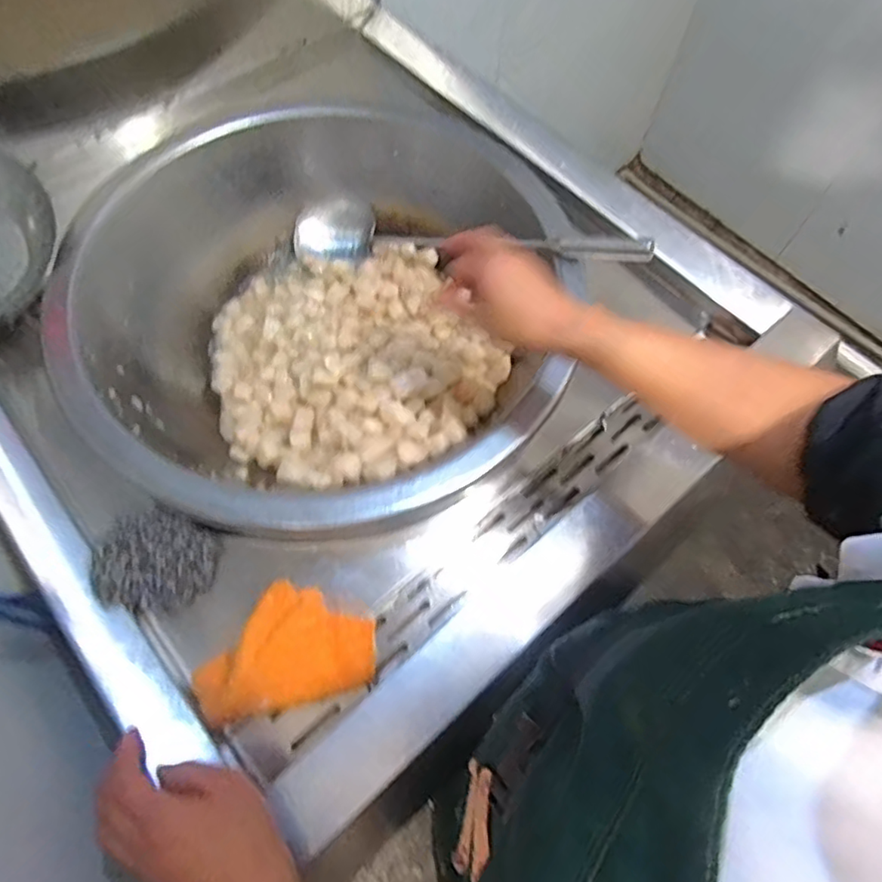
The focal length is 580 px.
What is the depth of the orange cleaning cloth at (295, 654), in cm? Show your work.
Edge pixels: (192, 678), (375, 624)
True span ≈ 17.2 cm
Span in pixels = √((375 − 192)² + (678 − 624)²) = 191 px
Depth = focal length × true span / span in pixels = 580 × 17.2 / 191 = 52.2 cm
